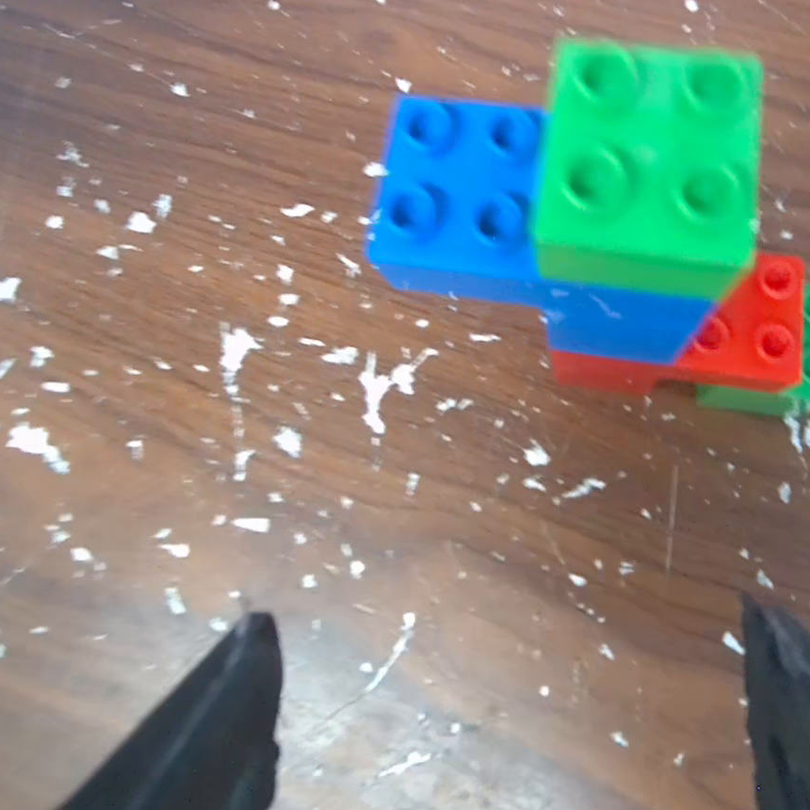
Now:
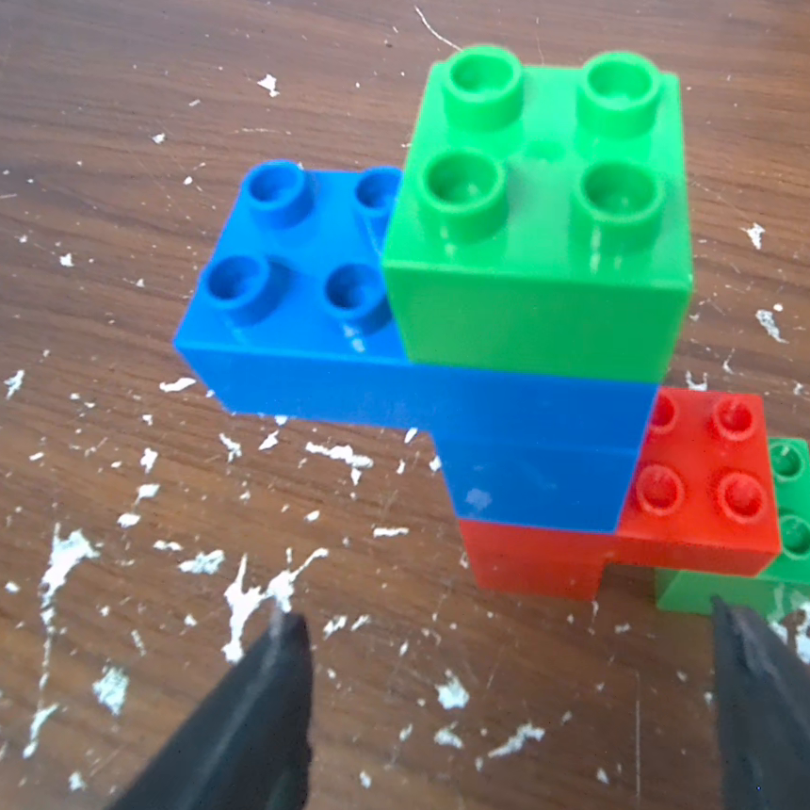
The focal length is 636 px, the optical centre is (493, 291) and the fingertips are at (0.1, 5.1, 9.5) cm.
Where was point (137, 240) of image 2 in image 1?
[239, 70]
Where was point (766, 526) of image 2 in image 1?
[791, 364]
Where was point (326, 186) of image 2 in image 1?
[467, 124]
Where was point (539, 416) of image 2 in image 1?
[623, 318]
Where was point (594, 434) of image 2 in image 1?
[664, 320]
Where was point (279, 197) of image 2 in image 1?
[432, 138]
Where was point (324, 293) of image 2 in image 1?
[476, 224]
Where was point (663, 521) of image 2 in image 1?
[710, 357]
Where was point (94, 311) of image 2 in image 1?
[215, 141]
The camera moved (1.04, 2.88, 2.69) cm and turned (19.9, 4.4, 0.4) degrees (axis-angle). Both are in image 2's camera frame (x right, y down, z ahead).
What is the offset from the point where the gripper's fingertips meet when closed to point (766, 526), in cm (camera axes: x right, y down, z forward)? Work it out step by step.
Same point in image 1: (791, 364)
Lens distortion: small, but non-square pixels can throw off triangulation
Depth by eye ≈ 12.5 cm
Right of the camera ≈ 5.3 cm
Down from the camera ≈ 4.3 cm
From the fingertips = (right, down, depth) − fingertips = (5.3, 4.3, 12.5) − (0.1, 5.1, 9.5) = (5.2, -0.8, 3.0) cm
Is that point where the fingertips would close? no
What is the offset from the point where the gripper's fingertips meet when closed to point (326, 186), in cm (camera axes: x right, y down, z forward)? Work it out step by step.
Same point in image 1: (467, 124)
Lens distortion: small
Without the rotation = (467, 124) rotated by (-19.9, -4.4, -0.4) degrees = (418, 349)
Shift in y = 349 − 186 = 163 px
Pixels from centre = 349 − 291 = 58 px
Depth = (focal length × move down − pixels from centre × move ahead) ÷ shift = (636 × 2.88 − 58 × 2.69) ÷ 163 = (1831.68 − 156.02) ÷ 163 = 1675.66 ÷ 163 = 10.3 cm
Right of the camera = (x − centre x) × depth ÷ focal length = (326 − 493) × 10.3 ÷ 636 = -2.7 cm
Down from the camera = (y − centre y) × depth ÷ focal length = (186 − 291) × 10.3 ÷ 636 = -1.7 cm
From the fingertips = (right, down, depth) − fingertips = (-2.7, -1.7, 10.3) − (0.1, 5.1, 9.5) = (-2.8, -6.8, 0.8) cm
Is that point where the fingertips would close? no
